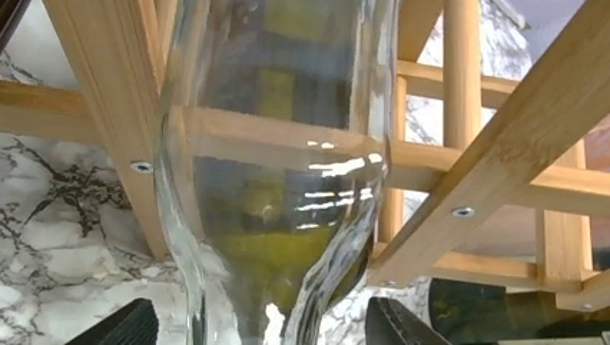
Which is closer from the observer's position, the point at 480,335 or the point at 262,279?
the point at 262,279

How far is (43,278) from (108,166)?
0.199ft

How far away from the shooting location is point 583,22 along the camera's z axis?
121mm

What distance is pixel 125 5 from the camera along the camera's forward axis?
0.406 ft

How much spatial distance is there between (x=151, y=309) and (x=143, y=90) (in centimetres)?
5.3

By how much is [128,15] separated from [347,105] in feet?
0.163

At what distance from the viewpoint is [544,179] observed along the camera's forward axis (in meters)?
0.202

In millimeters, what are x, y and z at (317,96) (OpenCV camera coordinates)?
(3, -16, 138)

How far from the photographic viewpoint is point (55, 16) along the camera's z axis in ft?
0.417

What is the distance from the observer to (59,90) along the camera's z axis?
0.185 metres

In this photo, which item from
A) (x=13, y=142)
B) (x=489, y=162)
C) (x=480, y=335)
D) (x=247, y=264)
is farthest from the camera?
(x=480, y=335)

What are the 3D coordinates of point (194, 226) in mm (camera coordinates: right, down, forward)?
(-24, 12, 133)

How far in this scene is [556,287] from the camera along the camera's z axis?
299 mm

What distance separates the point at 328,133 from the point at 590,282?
21.2cm

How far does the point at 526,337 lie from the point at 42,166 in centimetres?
38.0

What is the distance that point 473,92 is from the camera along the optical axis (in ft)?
0.709

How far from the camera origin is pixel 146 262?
0.289m

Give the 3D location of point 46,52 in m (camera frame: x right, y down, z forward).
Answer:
(-0.112, -0.051, 0.270)

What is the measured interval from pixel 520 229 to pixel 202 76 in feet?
0.751

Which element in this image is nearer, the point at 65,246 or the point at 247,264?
the point at 247,264

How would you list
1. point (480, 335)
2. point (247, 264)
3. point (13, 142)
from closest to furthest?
point (247, 264), point (13, 142), point (480, 335)

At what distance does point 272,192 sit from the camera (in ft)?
0.432

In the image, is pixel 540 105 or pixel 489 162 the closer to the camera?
pixel 540 105
